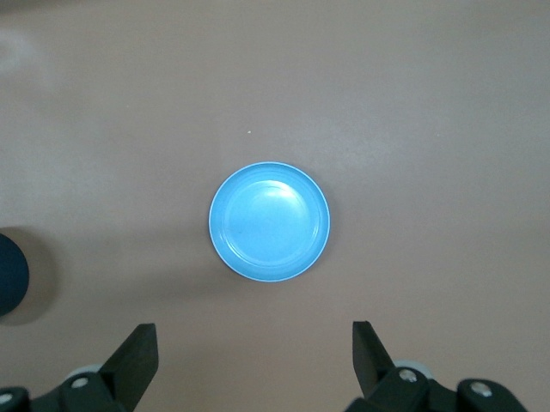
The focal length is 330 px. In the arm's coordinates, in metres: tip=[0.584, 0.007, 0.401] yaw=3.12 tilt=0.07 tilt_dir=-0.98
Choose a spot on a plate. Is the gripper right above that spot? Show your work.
Plate: pixel (270, 216)
Where the gripper would land: (277, 228)
Gap right in the image ≈ -0.012 m
Gap up in the image ≈ 0.020 m
Image right, in the arm's axes = (cos(yaw), sin(yaw)) = (cos(3.12), sin(3.12)) = (-1.000, 0.022)
Image up, in the arm's axes = (-sin(yaw), cos(yaw)) = (-0.022, -1.000)
Move = gap right × image right + gap up × image up = -0.012 × (-1.000, 0.022) + 0.020 × (-0.022, -1.000) = (0.012, -0.020) m
Goal = tip + move = (0.584, 0.007) + (0.012, -0.020) = (0.596, -0.013) m
Length of the move = √(0.012² + (-0.020)²) = 0.023 m
Lined up (within 0.02 m)? 0.023 ≥ 0.02, so no
